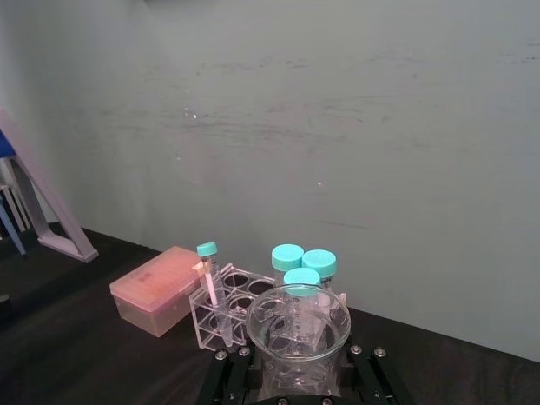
Depth estimate for point (414, 299), please. A rough figure will do. Answer in a sentence. -> Along the camera's viewing axis, point (414, 299) is 713 mm out.
Tell me the distance from the viewpoint to point (297, 195). A rough figure will do. Answer in a sentence. -> From the viewpoint of this photo, point (297, 195) is 765 mm away.
Distance, point (185, 281) to point (129, 92)? A rough figure will do. Answer in a sentence. -> The segment joining point (185, 281) and point (129, 92) has a length of 672 mm.
Tell me the distance from the viewpoint to point (75, 213). A rough figure will do. Answer in a sentence. -> Looking through the camera, point (75, 213) is about 1355 mm away.
Could you work out the distance between point (297, 195) and point (414, 299)? A rough figure will do. Answer in a sentence. -> The 3D distance between point (297, 195) and point (414, 299) comes to 331 mm.
